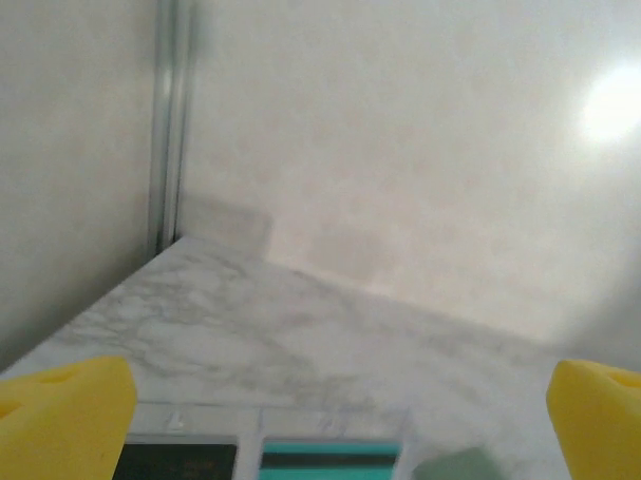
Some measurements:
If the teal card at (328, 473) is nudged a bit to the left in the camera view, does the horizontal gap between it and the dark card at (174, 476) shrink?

yes

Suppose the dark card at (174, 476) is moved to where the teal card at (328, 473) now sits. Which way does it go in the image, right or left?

right

